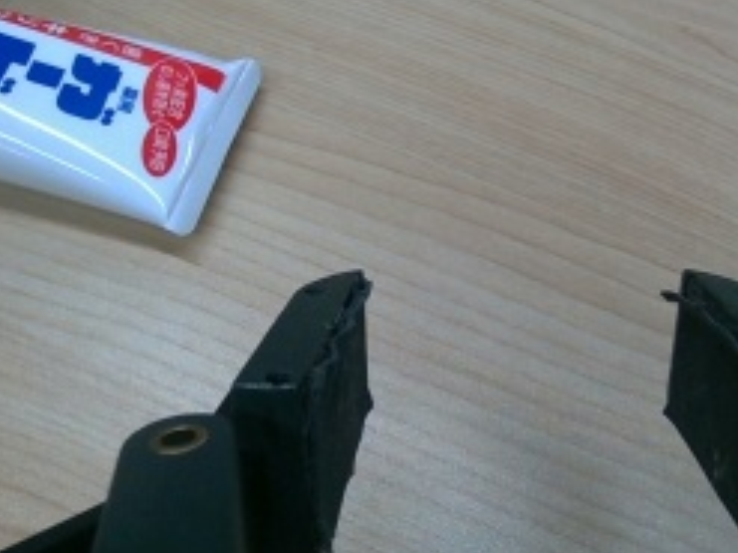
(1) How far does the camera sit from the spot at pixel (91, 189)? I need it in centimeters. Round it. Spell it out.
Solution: Seventeen centimetres.
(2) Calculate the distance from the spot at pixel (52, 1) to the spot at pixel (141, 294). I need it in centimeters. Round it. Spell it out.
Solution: Twelve centimetres.
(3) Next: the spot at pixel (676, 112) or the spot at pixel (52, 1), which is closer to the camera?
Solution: The spot at pixel (676, 112).
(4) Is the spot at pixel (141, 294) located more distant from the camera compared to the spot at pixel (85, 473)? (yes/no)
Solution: Yes.
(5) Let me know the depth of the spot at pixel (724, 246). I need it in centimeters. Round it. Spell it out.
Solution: Sixteen centimetres.
